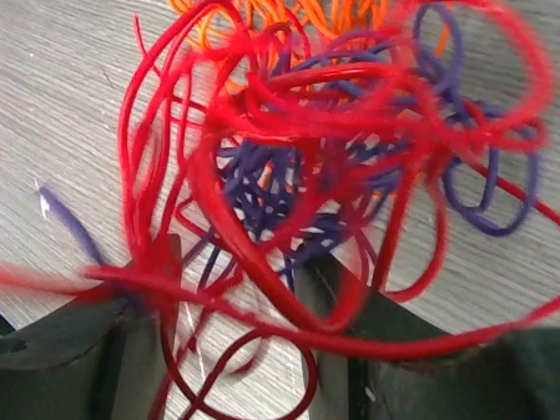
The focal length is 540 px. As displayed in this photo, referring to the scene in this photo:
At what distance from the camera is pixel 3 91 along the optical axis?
0.308 metres

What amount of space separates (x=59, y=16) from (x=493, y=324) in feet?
0.794

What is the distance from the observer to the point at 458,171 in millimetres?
167

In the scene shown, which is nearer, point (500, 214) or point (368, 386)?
point (368, 386)

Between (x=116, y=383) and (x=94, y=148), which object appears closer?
(x=116, y=383)

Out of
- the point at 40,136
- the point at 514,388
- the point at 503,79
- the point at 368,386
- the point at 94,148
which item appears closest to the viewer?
the point at 514,388

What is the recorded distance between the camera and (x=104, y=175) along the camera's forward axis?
26.6 centimetres

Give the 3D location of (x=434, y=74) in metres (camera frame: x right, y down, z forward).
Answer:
(0.044, -0.039, 0.156)

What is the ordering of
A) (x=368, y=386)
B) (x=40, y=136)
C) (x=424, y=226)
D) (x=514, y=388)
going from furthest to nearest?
(x=40, y=136) → (x=424, y=226) → (x=368, y=386) → (x=514, y=388)

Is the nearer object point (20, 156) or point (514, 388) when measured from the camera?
point (514, 388)

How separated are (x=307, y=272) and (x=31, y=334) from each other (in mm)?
59

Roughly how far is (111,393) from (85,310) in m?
0.022

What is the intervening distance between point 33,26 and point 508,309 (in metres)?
0.265

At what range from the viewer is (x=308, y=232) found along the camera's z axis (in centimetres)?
13.4

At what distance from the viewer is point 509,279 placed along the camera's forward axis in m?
0.165

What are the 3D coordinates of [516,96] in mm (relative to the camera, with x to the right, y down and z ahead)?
(66, -32, 154)

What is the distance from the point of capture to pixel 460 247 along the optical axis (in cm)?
17.1

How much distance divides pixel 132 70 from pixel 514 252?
17.5cm

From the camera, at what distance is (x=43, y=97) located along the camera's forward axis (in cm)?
28.6

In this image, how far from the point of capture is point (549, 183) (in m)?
0.154

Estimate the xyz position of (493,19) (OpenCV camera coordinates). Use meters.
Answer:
(0.060, -0.054, 0.154)

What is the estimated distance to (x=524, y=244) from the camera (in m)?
0.161

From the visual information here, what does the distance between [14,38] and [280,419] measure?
9.70 inches
